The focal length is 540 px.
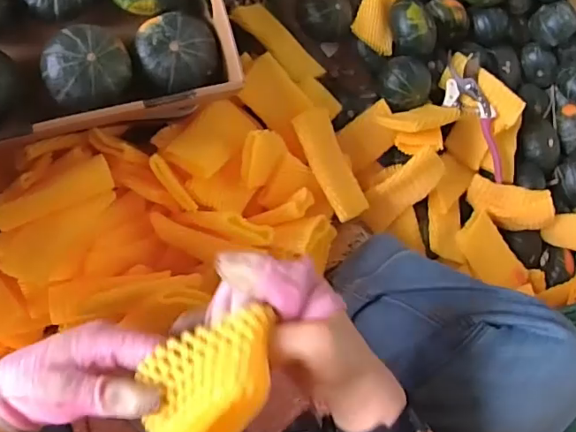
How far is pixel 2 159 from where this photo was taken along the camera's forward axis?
60.9 centimetres

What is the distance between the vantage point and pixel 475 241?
78.1cm

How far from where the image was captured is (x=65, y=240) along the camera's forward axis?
1.750 feet

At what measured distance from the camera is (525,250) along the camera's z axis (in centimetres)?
82.8

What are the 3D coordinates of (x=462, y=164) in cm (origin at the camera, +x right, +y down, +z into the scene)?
(27.8, -7.9, 81.3)

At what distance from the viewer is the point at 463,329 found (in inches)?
19.95

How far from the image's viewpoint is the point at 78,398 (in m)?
0.281

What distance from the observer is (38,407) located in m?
0.284

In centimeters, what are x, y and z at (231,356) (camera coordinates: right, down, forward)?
(-2.9, 7.8, 29.7)

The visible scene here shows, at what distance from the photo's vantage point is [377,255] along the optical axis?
69.4 cm

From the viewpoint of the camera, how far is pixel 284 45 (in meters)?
0.716

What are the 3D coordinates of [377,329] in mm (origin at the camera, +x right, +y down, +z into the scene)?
(111, 127, 625)

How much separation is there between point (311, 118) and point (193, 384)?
0.448 metres
